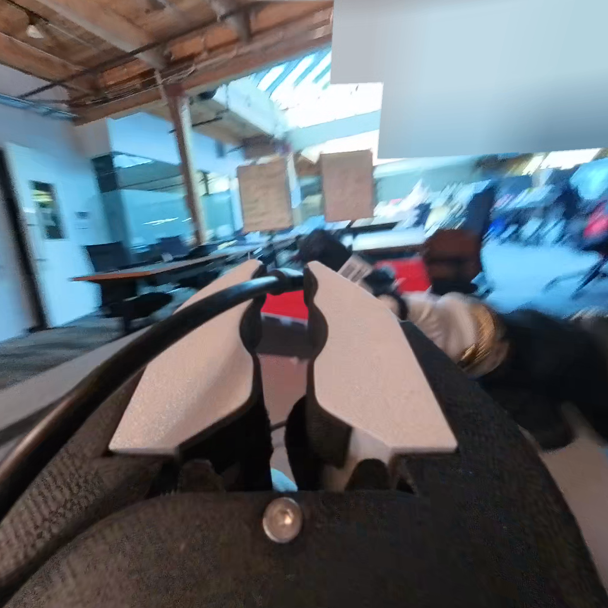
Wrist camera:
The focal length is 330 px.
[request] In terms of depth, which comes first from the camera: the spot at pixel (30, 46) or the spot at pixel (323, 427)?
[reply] The spot at pixel (323, 427).
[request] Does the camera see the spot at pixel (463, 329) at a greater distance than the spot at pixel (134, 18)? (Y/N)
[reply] N.
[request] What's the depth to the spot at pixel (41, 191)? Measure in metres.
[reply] 4.36 m.
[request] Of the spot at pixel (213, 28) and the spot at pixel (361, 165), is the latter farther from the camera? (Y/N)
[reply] N.
